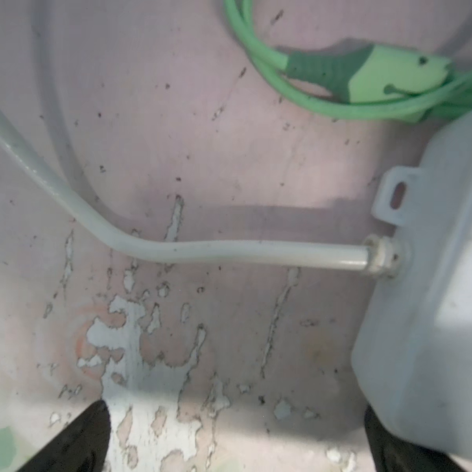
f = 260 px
How far do the arm's fingertips sit from the green plug at [380, 72]? [m] Leave out the unit.
=> 0.109
